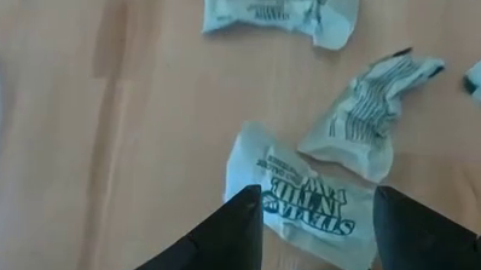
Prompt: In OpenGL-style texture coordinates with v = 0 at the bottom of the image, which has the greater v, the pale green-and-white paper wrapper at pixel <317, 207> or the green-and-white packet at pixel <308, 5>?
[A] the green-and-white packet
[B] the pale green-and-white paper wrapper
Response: A

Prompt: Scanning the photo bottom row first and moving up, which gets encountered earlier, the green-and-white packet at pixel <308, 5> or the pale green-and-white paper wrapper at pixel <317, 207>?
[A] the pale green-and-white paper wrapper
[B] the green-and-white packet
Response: A

